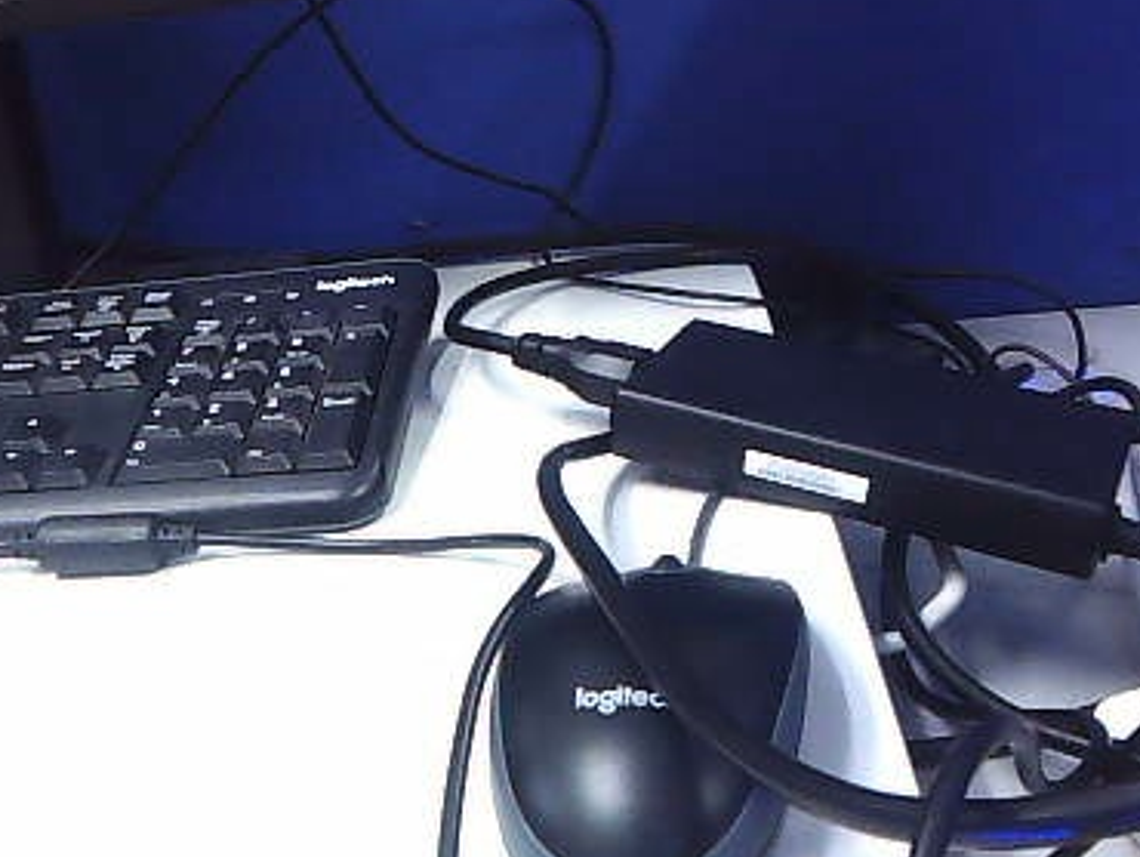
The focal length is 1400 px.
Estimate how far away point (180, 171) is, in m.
0.64
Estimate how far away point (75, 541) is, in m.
0.40
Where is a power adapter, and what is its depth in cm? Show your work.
Location: (947, 454)
Opposite edges: (626, 380), (1114, 496)
Size in the image = sqrt((1114 - 626)^2 + (496 - 380)^2) = 502 px
Actual size: about 12.7 cm
Distance = focal length * actual size / size in the image = 1400 * 12.7 / 502 = 35.4 cm
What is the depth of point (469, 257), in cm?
63.1
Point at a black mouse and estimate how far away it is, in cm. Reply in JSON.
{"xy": [639, 830], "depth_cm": 24.0}
